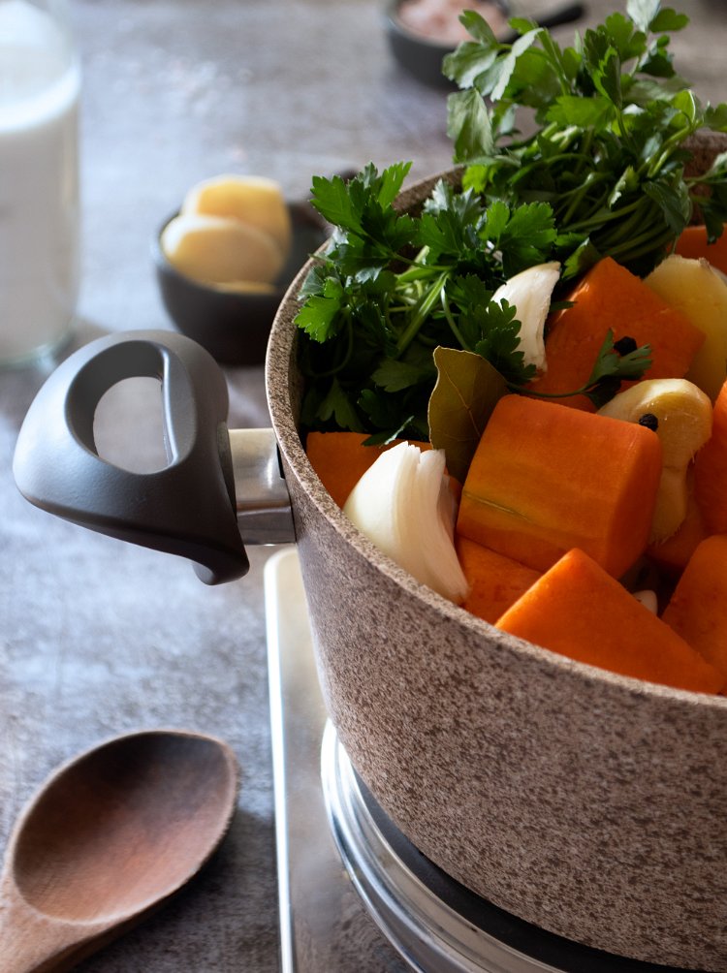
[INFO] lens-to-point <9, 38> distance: 70.2 cm
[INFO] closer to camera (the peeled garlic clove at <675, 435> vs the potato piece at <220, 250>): The peeled garlic clove
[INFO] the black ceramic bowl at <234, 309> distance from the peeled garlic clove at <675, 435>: 31.2 cm
